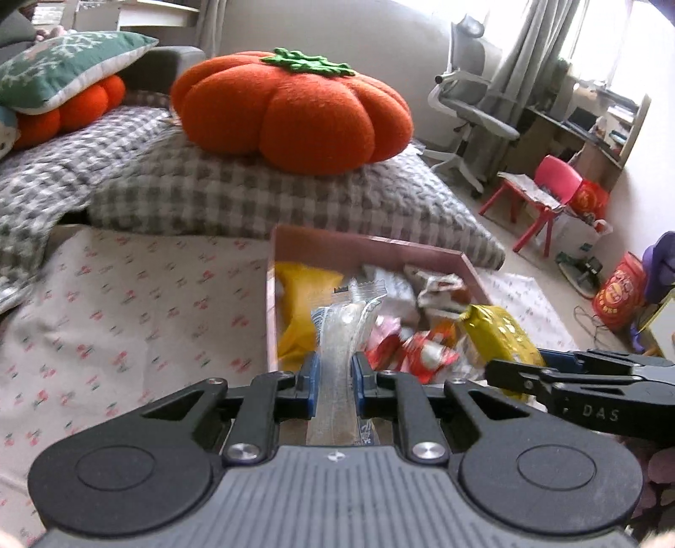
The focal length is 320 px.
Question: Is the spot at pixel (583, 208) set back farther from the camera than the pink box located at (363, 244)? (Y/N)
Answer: Y

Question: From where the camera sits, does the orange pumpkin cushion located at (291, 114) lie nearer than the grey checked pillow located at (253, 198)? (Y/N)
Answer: Y

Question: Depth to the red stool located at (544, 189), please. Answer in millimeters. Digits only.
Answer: 1377

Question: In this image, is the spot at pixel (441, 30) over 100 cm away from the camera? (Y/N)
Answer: Y

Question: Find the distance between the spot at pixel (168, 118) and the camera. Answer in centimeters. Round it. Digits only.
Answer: 53

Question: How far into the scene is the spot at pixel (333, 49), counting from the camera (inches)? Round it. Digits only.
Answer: 63

